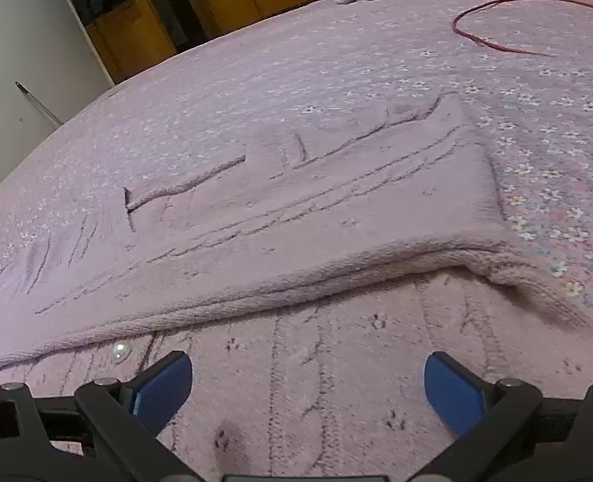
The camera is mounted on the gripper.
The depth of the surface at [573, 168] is 0.207 m.
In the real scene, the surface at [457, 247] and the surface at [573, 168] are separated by 0.106 m, point to point.
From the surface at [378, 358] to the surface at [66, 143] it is 0.923 m.
